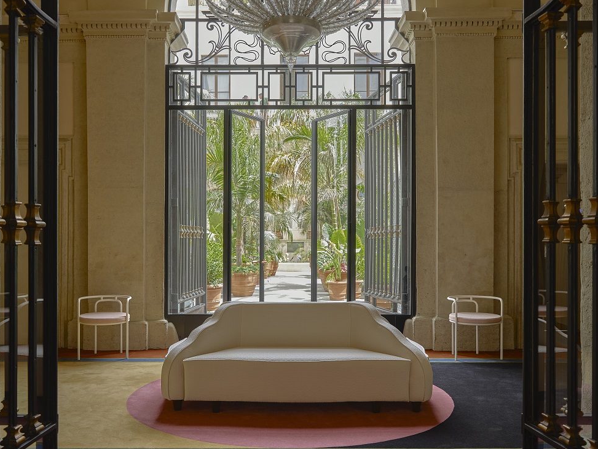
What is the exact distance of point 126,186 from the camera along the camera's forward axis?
22.0 feet

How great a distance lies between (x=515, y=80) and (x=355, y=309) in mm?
3612

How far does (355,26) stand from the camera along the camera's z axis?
7.18 m

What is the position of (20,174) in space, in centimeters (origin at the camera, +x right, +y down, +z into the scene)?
(-296, -53, 650)

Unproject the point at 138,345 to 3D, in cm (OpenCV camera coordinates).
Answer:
(-175, 132, 669)

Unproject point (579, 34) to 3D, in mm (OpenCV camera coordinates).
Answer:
(1012, -683, 2224)

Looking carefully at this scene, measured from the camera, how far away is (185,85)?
7.13 m

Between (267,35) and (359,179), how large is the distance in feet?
30.4

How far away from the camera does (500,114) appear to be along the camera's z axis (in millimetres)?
6881

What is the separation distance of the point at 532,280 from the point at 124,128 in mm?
5360

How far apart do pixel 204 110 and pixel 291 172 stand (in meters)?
7.26

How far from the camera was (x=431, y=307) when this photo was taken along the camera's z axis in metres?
6.82

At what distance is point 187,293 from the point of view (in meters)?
7.25

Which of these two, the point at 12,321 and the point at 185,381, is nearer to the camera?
the point at 12,321

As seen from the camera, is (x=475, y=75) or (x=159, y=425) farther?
(x=475, y=75)

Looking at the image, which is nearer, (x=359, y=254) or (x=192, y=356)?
(x=192, y=356)

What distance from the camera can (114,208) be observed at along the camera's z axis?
6721mm

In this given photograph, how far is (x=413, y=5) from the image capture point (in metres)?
7.06

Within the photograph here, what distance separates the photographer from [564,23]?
2.55 metres

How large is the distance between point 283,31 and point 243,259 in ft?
25.6

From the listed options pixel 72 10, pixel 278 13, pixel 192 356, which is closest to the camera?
pixel 278 13

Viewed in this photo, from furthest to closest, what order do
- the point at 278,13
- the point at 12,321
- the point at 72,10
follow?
the point at 72,10, the point at 278,13, the point at 12,321

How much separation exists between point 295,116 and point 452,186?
25.7 ft
